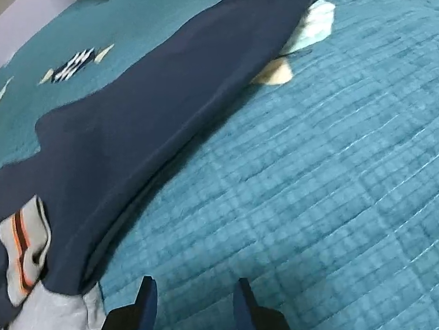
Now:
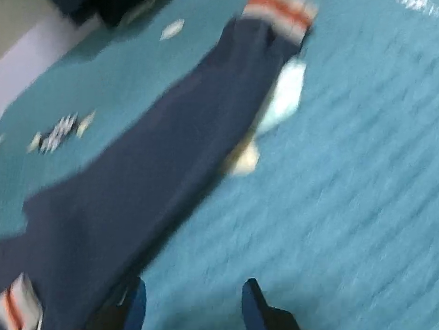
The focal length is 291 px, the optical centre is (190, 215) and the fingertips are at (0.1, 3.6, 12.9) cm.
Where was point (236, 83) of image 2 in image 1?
[269, 10]
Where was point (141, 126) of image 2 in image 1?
[166, 48]
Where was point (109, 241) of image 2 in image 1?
[132, 150]
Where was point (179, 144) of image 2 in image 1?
[209, 60]
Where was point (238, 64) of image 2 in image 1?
out of view
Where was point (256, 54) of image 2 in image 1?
out of view
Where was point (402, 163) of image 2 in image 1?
[434, 94]
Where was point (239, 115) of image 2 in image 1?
[271, 37]
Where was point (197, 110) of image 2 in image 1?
[228, 31]
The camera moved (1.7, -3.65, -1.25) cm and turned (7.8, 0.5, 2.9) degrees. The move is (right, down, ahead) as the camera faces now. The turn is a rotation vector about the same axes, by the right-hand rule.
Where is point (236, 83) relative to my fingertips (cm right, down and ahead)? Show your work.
Same point in image 1: (269, 10)
Lens distortion: too large to triangulate
Depth ≈ 24.0 cm
Right of the camera ≈ 4.1 cm
Down from the camera ≈ -11.8 cm
Offset = (right, down, depth) - fingertips = (4.1, -11.8, 24.0) - (0.1, 3.6, 12.9) = (4.0, -15.4, 11.1) cm
Would the fingertips close on that exact spot? no
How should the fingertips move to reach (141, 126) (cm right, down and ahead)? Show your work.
Same point in image 1: (166, 48)
Lens distortion: too large to triangulate
Depth ≈ 27.9 cm
Right of the camera ≈ -5.0 cm
Down from the camera ≈ -8.9 cm
Offset = (right, down, depth) - fingertips = (-5.0, -8.9, 27.9) - (0.1, 3.6, 12.9) = (-5.1, -12.5, 15.0) cm
Would the fingertips close on that exact spot? no
